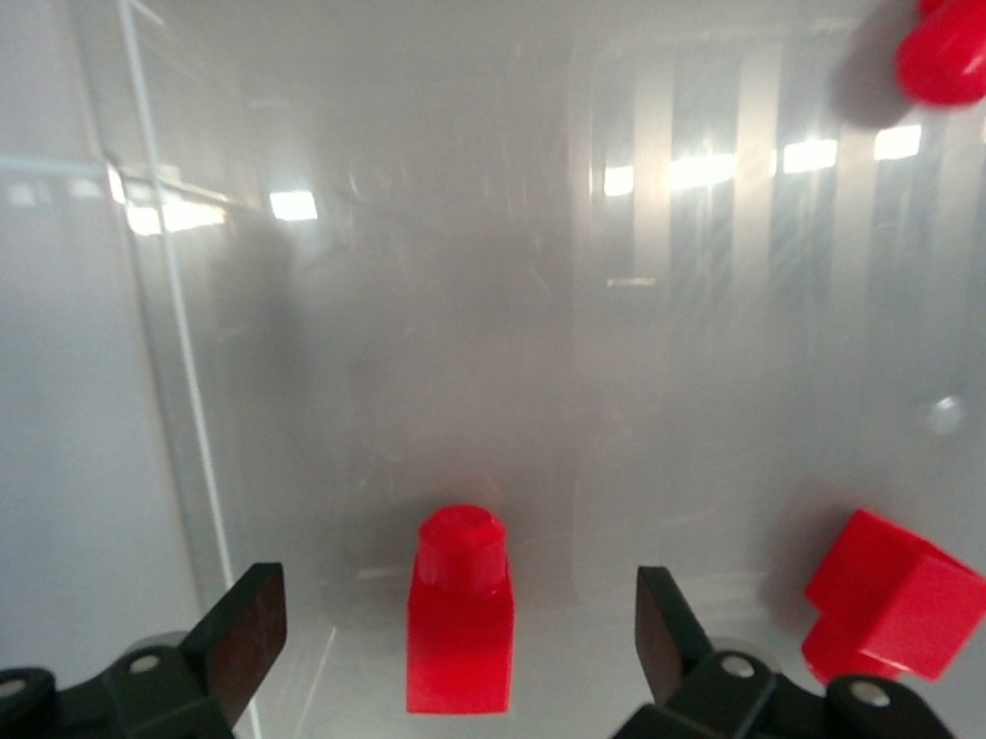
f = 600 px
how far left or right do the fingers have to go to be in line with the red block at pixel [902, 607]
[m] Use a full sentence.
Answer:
The side offset from the fingertips to the red block at pixel [902, 607] works out to 0.134 metres to the right.
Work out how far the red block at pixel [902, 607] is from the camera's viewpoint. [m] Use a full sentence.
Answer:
Looking through the camera, the red block at pixel [902, 607] is about 0.181 metres away.
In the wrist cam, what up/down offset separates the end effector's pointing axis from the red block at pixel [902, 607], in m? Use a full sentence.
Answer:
For the arm to point straight at the red block at pixel [902, 607], its up/down shift in the gripper's own frame is 0.010 metres down.
